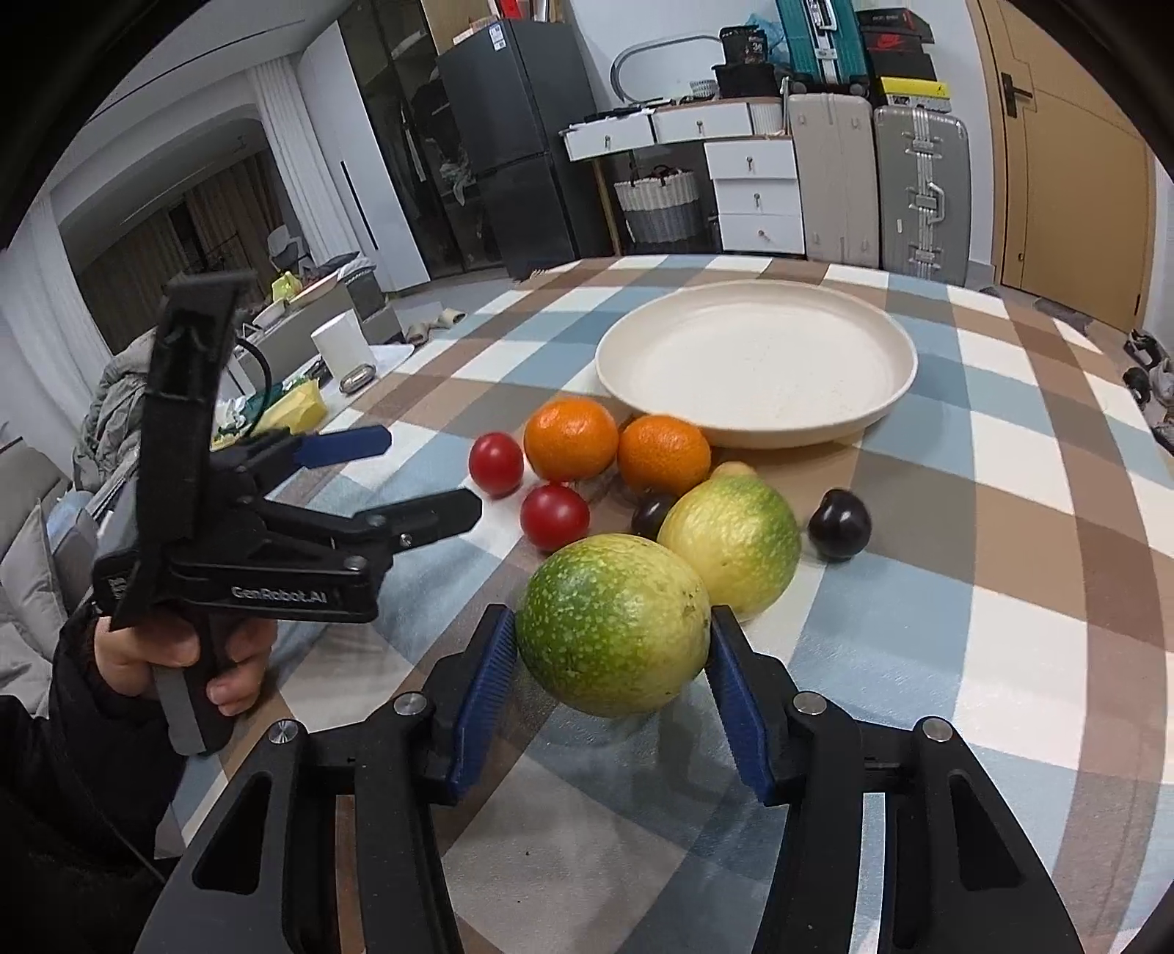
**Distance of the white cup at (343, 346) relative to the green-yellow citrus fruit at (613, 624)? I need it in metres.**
Looks like 0.867 metres.

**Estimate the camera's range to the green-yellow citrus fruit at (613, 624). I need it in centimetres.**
Its depth is about 9.9 centimetres.

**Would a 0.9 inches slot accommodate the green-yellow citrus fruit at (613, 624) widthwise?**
No.

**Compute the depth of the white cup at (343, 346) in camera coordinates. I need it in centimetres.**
It's about 71.6 centimetres away.

